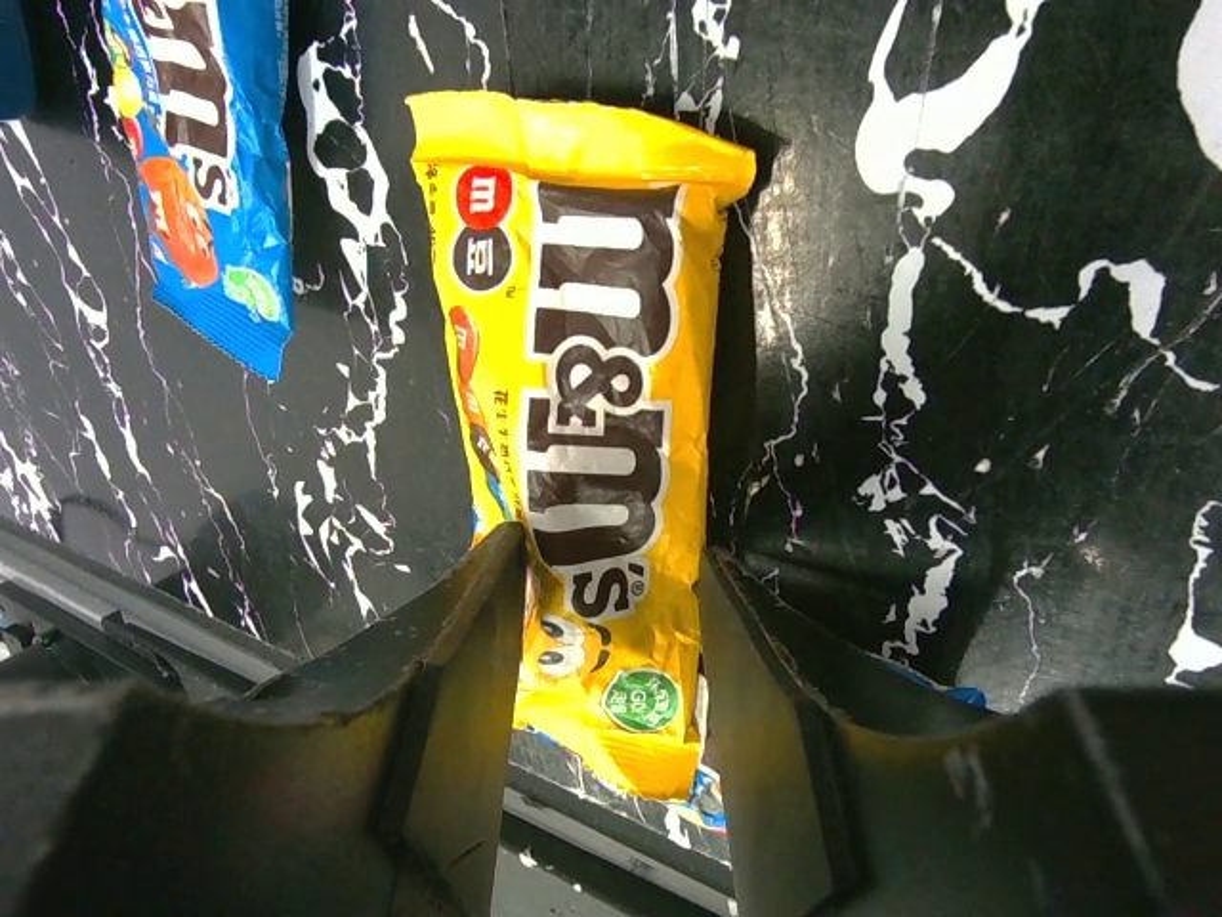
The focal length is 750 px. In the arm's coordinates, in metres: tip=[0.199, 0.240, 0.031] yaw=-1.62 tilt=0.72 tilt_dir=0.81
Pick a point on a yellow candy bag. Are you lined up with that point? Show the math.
Yellow candy bag: pixel (575, 214)
Going straight down, the gripper lands at: (609, 564)
Offset right in the picture ≈ -0.007 m
Offset up in the picture ≈ 0.066 m
Picture right, in the arm's axes = (cos(yaw), sin(yaw)) = (cos(-1.62), sin(-1.62)) = (-0.049, -0.999)
Picture up, in the arm's axes = (-sin(yaw), cos(yaw)) = (0.999, -0.049)
Move = offset right × picture right + offset up × picture up = -0.007 × (-0.049, -0.999) + 0.066 × (0.999, -0.049) = (0.066, 0.004) m
Goal = tip + move = (0.199, 0.240) + (0.066, 0.004) = (0.265, 0.244) m
Length of the move = √(0.066² + 0.004²) = 0.066 m
Lined up (within 0.02 m)? 0.066 ≥ 0.02, so no
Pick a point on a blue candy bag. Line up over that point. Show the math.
Blue candy bag: pixel (201, 65)
Going straight down, the gripper lands at: (609, 564)
Offset right in the picture ≈ -0.098 m
Offset up in the picture ≈ 0.092 m
Picture right, in the arm's axes = (cos(yaw), sin(yaw)) = (cos(-1.62), sin(-1.62)) = (-0.049, -0.999)
Picture up, in the arm's axes = (-sin(yaw), cos(yaw)) = (0.999, -0.049)
Move = offset right × picture right + offset up × picture up = -0.098 × (-0.049, -0.999) + 0.092 × (0.999, -0.049) = (0.097, 0.093) m
Goal = tip + move = (0.199, 0.240) + (0.097, 0.093) = (0.296, 0.333) m
Length of the move = √(0.097² + 0.093²) = 0.134 m
Lined up before the move (within 0.02 m)? 0.134 ≥ 0.02, so no
